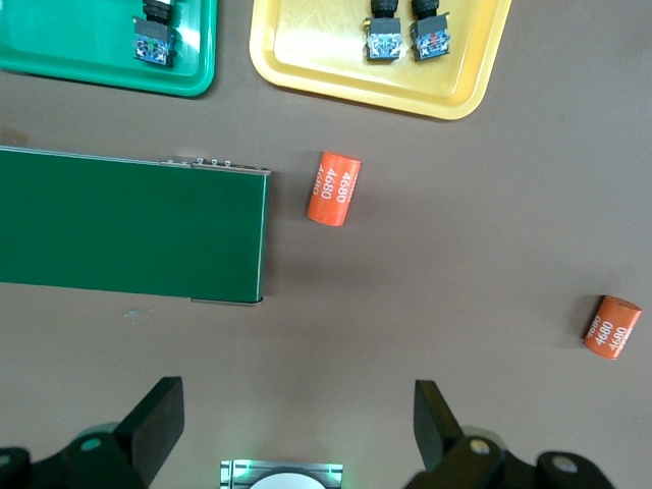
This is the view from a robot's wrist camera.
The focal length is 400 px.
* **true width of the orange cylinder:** 1.8 in
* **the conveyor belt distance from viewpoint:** 16.8 in
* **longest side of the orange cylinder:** 3.2 in
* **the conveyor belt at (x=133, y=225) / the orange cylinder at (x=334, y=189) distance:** 8.9 in
